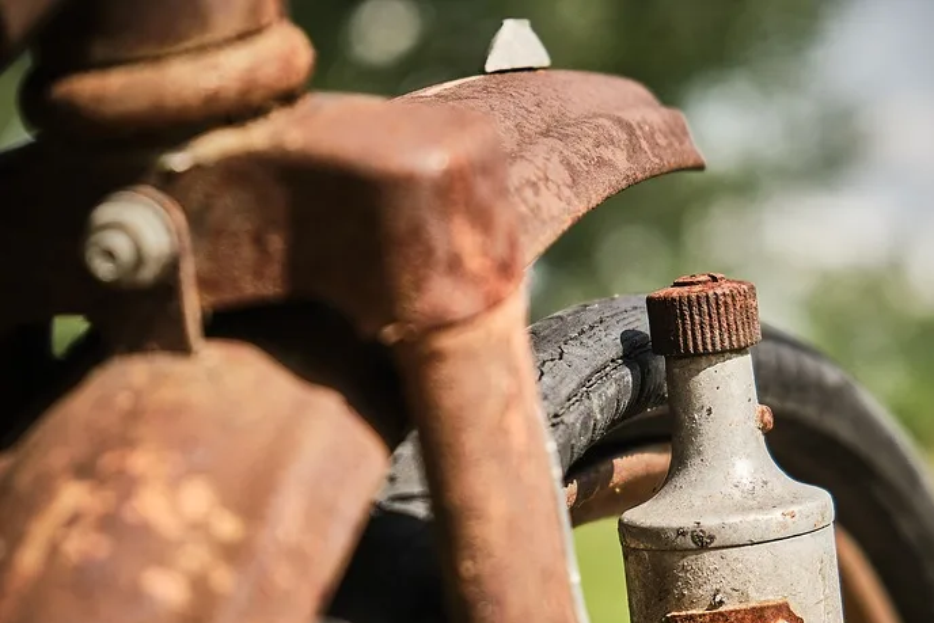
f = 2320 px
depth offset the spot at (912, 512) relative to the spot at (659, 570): 191 millimeters.
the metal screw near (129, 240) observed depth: 404 millimeters.
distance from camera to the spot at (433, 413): 414 millimeters.
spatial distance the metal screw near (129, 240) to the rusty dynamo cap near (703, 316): 146 millimeters.
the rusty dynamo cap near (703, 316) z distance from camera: 507 millimeters.
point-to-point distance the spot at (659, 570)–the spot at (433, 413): 104 millimeters.
